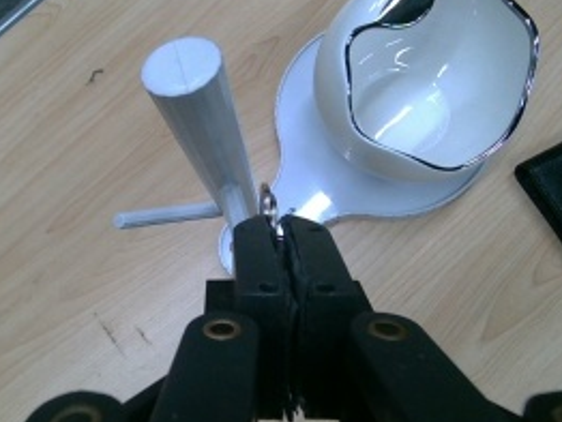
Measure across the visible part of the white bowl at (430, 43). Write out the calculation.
Physical span ≈ 13.6 cm
Opposite edges: (314, 77), (533, 77)
Span in pixels = 533 − 314 = 219 px
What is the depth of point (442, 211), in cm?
35.0
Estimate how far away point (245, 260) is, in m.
0.09
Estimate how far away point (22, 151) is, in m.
0.40
